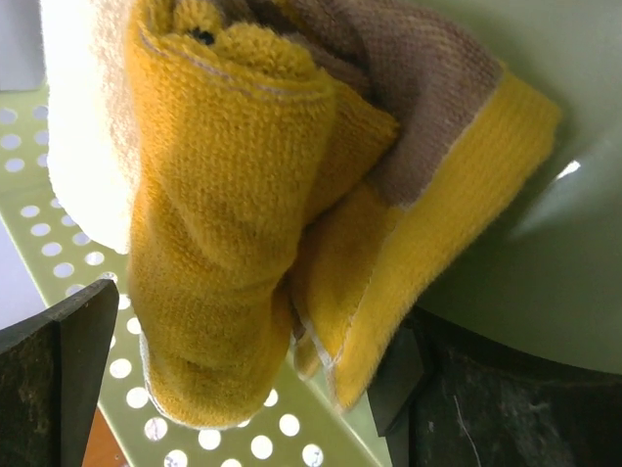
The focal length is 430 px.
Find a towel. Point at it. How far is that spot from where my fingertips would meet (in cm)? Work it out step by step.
Where the fingertips would meet: pixel (235, 287), depth ≈ 14.9 cm
Towel: pixel (344, 136), depth ≈ 9.2 cm
Ahead = object depth − fingertip depth = 9.2 − 14.9 = -5.7 cm
Right of the fingertips ≈ 2.6 cm
Down from the fingertips ≈ -4.0 cm
Distance = √(ahead² + right² + down²) = √((-5.7)² + 2.6² + (-4.0)²) = 7.4 cm
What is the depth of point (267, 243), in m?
0.10
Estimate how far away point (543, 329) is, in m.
0.11
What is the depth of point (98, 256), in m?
0.21
